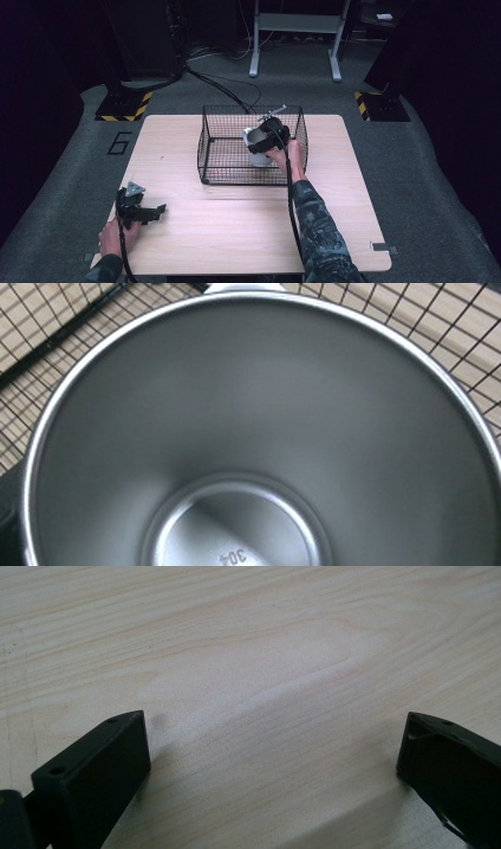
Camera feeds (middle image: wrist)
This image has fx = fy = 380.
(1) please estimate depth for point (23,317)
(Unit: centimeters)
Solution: 26.1 centimeters
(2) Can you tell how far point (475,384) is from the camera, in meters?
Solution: 0.233 meters
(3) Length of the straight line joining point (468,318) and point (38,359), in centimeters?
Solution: 29.5 centimeters
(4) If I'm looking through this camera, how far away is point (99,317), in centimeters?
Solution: 26.8 centimeters
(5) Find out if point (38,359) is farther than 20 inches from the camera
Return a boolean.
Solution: False
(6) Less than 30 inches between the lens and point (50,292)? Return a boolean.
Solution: True
